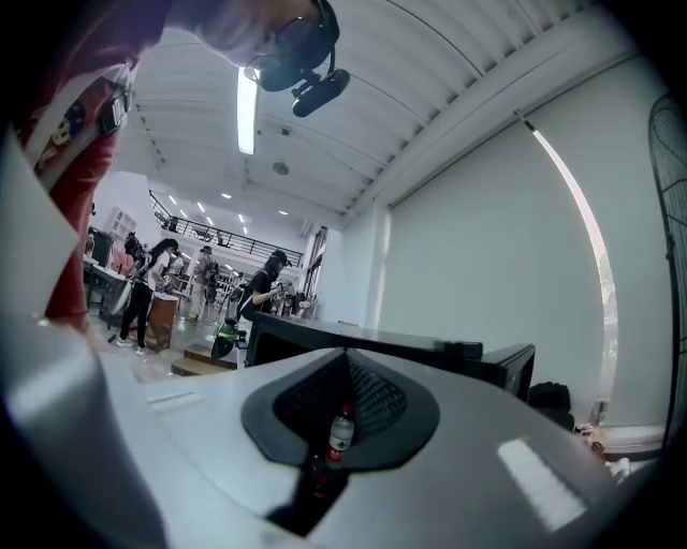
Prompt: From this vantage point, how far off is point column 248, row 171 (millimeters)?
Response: 2076 mm

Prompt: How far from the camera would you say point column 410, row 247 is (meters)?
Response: 1.557 m

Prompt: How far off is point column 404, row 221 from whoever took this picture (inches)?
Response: 68.7 in

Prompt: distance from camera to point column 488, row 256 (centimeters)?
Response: 83.7 cm

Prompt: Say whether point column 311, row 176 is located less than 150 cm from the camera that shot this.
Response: no

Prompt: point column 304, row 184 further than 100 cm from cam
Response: yes

